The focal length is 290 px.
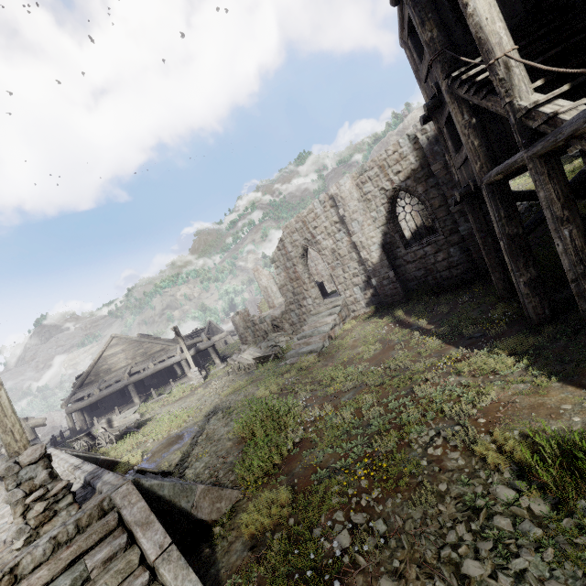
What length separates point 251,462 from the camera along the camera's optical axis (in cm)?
636

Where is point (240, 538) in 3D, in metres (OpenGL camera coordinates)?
(-0.85, -3.98, -4.75)

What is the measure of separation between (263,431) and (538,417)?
6.03 metres

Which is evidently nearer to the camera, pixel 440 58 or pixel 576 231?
pixel 576 231

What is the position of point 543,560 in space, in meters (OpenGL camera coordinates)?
(2.31, -2.47, -2.71)

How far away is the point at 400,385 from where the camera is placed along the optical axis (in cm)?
726

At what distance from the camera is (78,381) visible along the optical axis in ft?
79.3

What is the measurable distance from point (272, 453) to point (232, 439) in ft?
9.39

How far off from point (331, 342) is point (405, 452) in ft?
35.9

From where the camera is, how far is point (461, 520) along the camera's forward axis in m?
3.44

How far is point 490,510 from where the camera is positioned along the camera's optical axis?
3.41 meters

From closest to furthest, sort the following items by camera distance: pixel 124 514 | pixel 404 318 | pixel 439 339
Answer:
pixel 124 514 < pixel 439 339 < pixel 404 318

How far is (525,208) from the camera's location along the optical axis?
17078mm

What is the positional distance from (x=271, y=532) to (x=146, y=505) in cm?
195

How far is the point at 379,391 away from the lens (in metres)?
7.41

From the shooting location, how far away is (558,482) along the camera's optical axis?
314 centimetres

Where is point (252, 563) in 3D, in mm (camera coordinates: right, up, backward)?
(-580, -3852, -4172)

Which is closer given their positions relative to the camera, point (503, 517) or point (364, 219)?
point (503, 517)

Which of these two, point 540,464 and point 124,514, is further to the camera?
point 124,514

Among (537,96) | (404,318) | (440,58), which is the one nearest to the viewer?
(537,96)

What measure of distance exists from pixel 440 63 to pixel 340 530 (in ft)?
32.6

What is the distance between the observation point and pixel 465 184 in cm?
903

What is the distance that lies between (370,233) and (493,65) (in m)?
10.7
